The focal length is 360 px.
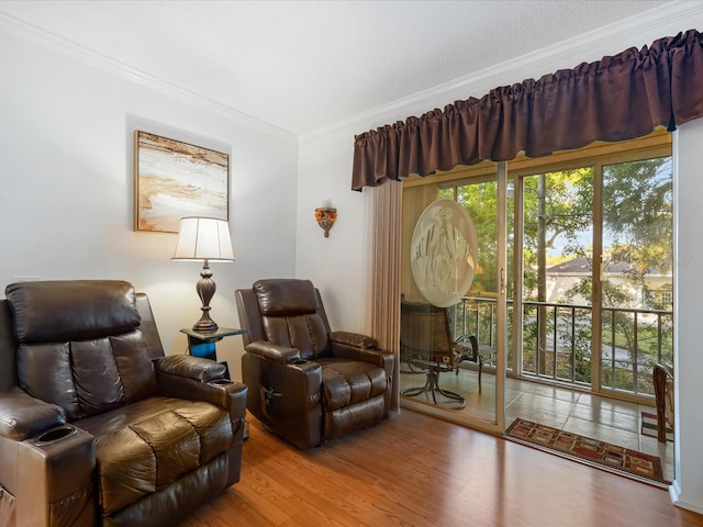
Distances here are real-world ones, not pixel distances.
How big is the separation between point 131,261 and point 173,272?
32 centimetres

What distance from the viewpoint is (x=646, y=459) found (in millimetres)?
2299

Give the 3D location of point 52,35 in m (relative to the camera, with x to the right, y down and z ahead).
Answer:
(-1.88, -1.43, 2.23)

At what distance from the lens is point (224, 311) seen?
10.7 feet

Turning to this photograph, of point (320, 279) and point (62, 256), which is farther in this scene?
point (320, 279)

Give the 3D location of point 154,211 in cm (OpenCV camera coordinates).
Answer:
(-152, -40, 275)

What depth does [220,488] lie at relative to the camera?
1739mm

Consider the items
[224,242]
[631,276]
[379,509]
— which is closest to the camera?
[379,509]

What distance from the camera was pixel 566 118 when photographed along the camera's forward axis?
216 centimetres

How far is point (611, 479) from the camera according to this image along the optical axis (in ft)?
6.79

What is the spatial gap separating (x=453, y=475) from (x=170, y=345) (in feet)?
7.45

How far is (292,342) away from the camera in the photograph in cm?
288

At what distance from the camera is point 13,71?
84.2 inches

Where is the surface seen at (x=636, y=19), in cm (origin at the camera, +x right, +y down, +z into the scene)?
(162, -139, 203)

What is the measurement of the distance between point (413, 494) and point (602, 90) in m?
2.51

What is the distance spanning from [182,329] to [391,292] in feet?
5.54

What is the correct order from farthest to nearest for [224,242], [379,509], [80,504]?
[224,242] > [379,509] > [80,504]

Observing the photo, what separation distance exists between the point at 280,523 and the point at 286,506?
0.38ft

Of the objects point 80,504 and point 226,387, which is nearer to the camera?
point 80,504

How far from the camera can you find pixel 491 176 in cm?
271

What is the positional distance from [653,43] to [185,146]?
319 centimetres

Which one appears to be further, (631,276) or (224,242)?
(631,276)

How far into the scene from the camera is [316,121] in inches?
139
